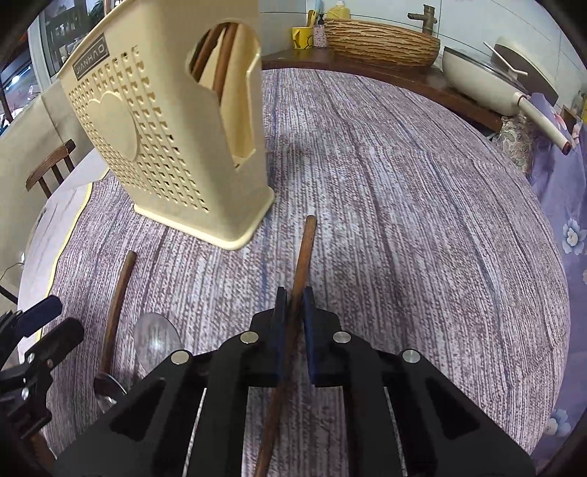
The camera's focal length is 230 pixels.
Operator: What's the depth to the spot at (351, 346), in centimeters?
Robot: 6.9cm
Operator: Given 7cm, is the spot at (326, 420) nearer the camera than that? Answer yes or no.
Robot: No
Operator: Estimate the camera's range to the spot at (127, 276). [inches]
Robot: 5.3in
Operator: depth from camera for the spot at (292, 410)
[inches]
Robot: 3.6in
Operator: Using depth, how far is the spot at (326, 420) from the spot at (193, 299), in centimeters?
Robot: 10.6cm
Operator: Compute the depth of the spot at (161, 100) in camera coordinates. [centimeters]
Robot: 6.2cm
